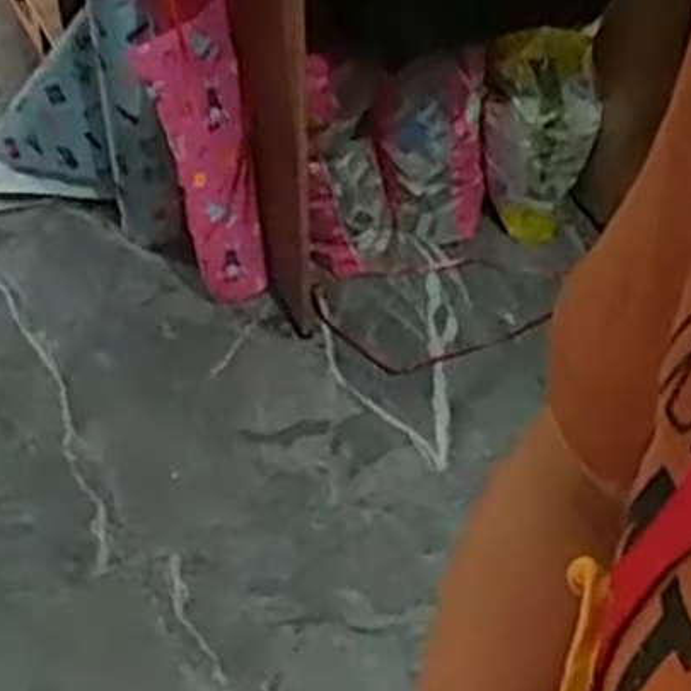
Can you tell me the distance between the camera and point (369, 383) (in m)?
1.90

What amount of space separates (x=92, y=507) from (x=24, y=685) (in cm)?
27.9

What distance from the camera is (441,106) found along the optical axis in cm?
198.9

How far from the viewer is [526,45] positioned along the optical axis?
1.94 meters

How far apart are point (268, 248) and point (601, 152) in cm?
58.8

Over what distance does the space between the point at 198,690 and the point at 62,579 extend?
253 mm

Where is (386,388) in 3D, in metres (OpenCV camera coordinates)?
(0.066, 0.068, 1.903)

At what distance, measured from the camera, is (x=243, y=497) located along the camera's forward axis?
172.4 centimetres

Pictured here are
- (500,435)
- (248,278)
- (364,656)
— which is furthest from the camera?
(248,278)

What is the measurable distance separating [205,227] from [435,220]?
0.42 meters

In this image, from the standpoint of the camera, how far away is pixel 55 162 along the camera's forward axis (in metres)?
2.17

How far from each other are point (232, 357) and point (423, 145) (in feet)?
1.58

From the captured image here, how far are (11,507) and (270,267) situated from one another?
574 millimetres

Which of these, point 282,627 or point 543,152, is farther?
point 543,152

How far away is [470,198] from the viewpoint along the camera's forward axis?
2.12 meters

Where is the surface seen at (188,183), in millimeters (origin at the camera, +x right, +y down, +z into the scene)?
(-238, -247, 1870)

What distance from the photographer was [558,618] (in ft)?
1.12

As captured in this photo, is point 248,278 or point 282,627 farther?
point 248,278

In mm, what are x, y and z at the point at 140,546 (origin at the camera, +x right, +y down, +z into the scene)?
(-283, 280, 1665)

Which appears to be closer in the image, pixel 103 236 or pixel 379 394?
pixel 379 394

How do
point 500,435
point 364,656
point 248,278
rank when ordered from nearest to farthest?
point 364,656
point 500,435
point 248,278

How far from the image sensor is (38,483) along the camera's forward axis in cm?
175.6

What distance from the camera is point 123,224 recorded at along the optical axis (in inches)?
84.62
